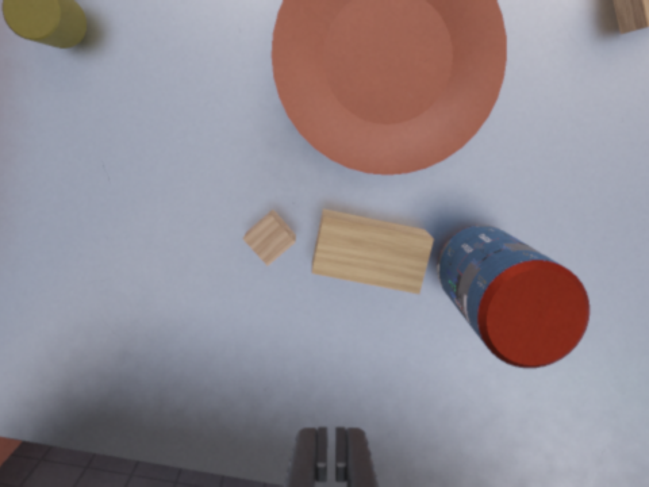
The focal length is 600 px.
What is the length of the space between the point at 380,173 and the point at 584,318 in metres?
0.168

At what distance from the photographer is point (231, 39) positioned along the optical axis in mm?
422

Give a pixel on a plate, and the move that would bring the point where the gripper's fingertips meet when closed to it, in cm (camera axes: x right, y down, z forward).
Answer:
[388,77], offset (4.4, -16.0, 29.5)

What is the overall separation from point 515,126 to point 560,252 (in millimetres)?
104

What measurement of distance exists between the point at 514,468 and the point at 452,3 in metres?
0.371

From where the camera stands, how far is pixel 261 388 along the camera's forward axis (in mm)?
477

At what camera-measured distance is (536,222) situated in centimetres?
45.3

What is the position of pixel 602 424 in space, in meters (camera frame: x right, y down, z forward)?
(0.230, 0.149, 0.489)

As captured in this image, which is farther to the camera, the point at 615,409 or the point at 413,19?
the point at 615,409

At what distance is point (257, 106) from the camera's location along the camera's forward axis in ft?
1.415

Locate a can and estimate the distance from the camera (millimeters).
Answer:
[514, 296], 337 millimeters

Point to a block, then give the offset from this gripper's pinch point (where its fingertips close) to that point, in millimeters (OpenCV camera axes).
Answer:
(371,252), offset (31, -35, 288)

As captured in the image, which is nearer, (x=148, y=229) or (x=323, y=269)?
(x=323, y=269)

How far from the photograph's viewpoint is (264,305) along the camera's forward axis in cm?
46.2

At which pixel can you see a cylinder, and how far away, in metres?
(46,20), 0.372 metres

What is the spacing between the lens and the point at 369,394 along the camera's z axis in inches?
18.88

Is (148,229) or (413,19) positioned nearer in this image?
(413,19)

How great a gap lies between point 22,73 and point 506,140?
35.0cm

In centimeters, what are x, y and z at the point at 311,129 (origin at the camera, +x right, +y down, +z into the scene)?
(-0.9, -8.1, 42.2)

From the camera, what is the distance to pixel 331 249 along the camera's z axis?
1.369 feet

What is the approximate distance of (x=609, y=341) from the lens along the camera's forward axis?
47.4 centimetres
